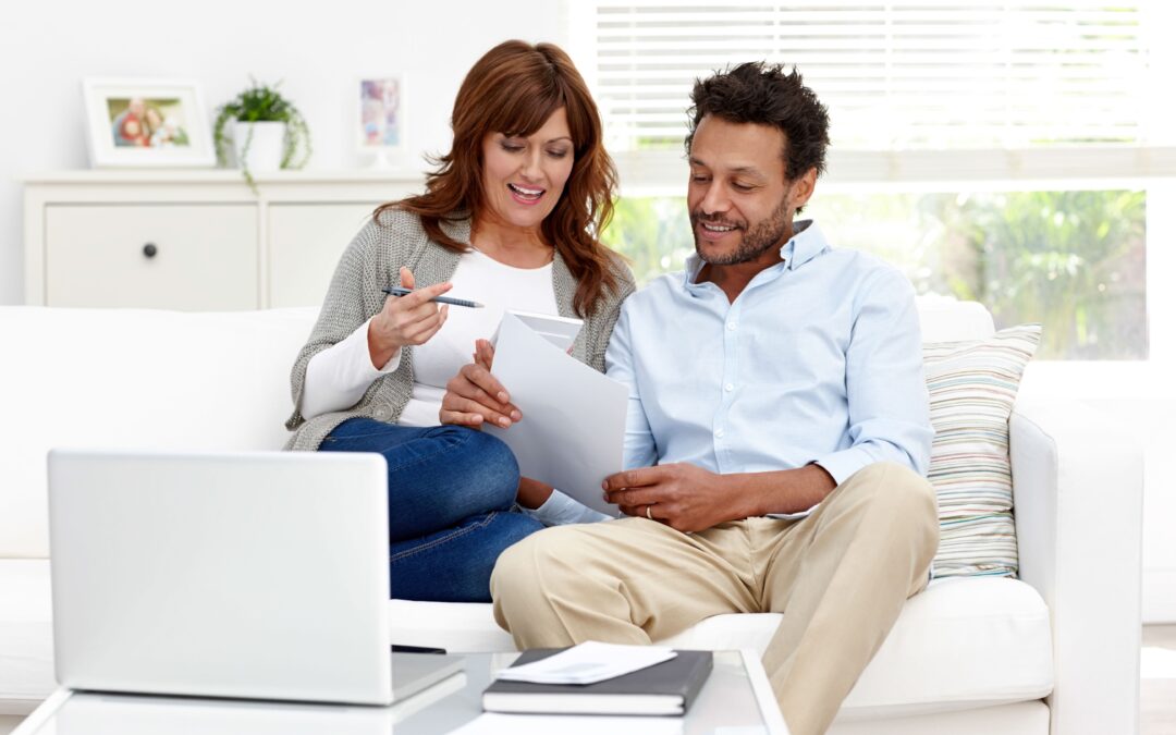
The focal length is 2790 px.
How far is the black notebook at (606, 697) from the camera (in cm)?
385.6
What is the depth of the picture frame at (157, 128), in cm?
656.0
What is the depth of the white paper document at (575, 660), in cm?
393.8
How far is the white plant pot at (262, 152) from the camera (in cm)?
652.1
